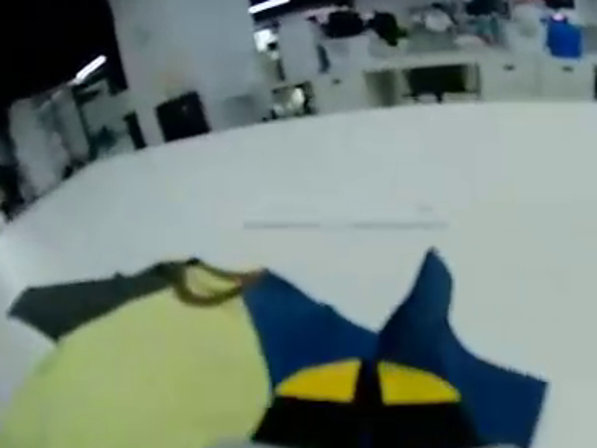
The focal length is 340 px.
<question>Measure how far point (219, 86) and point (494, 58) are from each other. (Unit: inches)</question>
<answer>roughly 87.9 in</answer>
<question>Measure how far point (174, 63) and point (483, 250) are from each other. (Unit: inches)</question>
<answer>roughly 115.7 in</answer>
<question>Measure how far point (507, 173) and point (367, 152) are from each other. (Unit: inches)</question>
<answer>roughly 11.3 in</answer>
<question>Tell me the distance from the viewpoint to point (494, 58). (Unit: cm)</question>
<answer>169.6 cm, roughly.</answer>
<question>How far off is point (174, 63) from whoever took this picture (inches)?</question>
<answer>The camera is 100.5 in from point (174, 63).</answer>
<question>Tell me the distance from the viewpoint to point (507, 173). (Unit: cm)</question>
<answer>The camera is 43.0 cm from point (507, 173).</answer>
